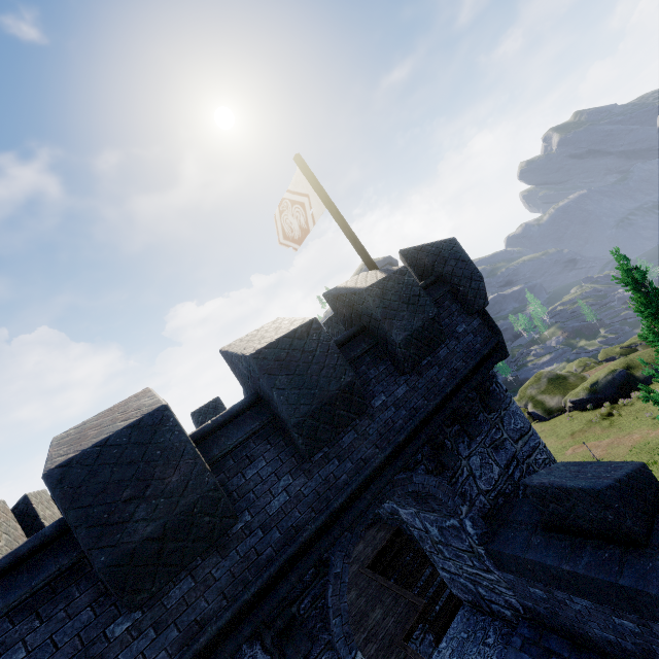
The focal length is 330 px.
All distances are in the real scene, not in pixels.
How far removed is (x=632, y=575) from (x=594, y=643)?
198 centimetres

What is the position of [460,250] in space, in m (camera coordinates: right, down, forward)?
(3.11, -1.87, 7.81)

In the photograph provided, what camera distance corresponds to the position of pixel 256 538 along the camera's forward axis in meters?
4.54

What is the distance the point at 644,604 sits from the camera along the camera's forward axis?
4285 millimetres

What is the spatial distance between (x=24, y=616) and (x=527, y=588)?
24.2 ft

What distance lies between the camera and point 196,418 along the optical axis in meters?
14.0

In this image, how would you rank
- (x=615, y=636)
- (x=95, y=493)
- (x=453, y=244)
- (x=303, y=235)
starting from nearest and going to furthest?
(x=95, y=493), (x=615, y=636), (x=453, y=244), (x=303, y=235)

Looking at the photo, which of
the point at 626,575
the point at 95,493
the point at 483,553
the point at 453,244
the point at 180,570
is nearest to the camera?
the point at 95,493

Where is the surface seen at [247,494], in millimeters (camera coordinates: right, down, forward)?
(-1159, 2339, 4664)

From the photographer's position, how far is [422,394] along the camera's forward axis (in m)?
6.54

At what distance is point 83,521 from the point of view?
348cm

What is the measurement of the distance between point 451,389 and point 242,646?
535 centimetres

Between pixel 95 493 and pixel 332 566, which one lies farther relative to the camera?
pixel 332 566

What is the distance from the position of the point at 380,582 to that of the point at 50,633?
30.7ft

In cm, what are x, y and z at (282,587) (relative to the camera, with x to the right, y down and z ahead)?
(-65, 355, 454)

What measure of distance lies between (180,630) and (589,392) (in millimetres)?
46061

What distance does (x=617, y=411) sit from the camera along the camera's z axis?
34219 mm

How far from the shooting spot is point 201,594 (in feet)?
13.4

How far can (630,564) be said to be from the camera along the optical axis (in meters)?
4.53

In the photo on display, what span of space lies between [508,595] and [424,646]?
391 inches

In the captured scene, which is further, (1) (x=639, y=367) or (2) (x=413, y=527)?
(1) (x=639, y=367)

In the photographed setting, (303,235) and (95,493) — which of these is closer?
(95,493)

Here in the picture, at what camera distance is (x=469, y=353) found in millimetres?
7469
